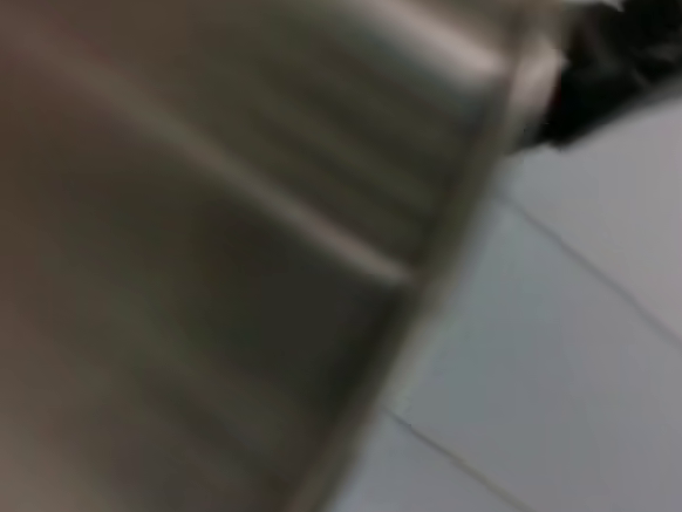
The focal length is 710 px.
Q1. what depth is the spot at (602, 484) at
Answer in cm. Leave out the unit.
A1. 69.8

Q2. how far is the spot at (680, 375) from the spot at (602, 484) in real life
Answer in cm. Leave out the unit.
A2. 13.8

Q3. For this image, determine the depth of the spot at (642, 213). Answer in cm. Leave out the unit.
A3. 72.2

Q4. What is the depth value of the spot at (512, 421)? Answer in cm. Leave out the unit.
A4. 69.4

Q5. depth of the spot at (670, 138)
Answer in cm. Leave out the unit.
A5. 68.3

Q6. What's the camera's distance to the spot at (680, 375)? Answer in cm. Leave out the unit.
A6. 72.6

